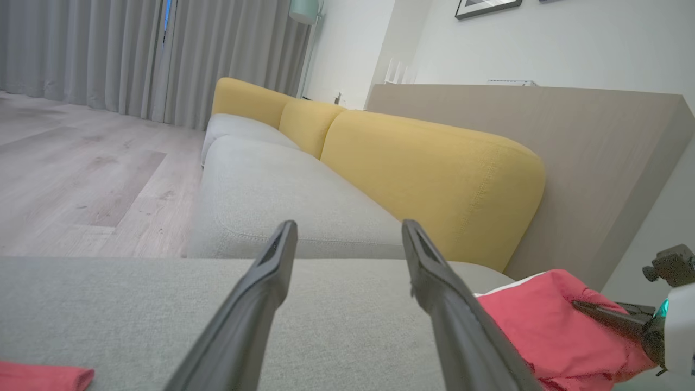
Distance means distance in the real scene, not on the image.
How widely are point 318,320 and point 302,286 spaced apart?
0.06 m

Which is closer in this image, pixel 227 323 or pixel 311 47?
pixel 227 323

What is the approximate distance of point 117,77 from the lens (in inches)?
101.96

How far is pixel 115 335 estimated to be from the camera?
19.6cm

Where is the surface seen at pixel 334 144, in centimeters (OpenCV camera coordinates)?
(-7.1, -35.4, 149.0)

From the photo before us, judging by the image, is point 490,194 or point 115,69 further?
point 115,69

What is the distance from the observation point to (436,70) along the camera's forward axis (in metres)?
1.67

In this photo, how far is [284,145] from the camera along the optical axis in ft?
5.29

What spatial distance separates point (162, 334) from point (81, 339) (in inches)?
2.07

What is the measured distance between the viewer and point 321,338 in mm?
254

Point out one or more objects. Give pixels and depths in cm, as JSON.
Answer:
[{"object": "wooden floor", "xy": [81, 163], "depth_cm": 132.8}, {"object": "yellow backrests", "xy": [434, 178], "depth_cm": 81.3}, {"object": "grey curtains", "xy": [109, 54], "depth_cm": 247.8}]

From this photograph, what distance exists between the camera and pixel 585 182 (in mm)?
730

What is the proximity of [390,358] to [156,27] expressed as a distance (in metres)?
3.62

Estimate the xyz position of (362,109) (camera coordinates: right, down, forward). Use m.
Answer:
(0.109, -0.691, 1.862)

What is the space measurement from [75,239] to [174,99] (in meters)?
2.64

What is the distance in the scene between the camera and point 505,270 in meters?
0.88

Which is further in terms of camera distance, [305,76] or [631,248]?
[305,76]

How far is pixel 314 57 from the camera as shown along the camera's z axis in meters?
2.93
